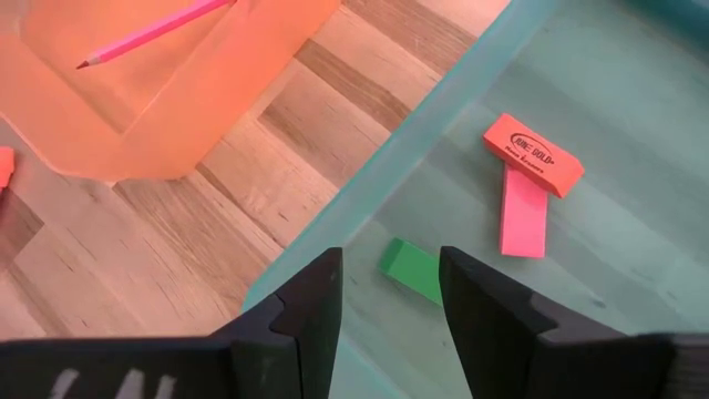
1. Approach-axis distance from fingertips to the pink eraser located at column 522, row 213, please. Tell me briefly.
7.4 cm along the approach axis.
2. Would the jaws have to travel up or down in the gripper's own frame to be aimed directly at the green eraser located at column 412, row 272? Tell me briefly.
The gripper should go down.
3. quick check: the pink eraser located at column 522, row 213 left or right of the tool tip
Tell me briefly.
Right, judging by the image.
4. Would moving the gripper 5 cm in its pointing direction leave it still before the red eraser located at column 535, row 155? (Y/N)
Y
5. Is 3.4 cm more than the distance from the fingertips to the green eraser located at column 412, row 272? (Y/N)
N
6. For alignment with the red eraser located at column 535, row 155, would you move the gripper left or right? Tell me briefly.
Should be right.
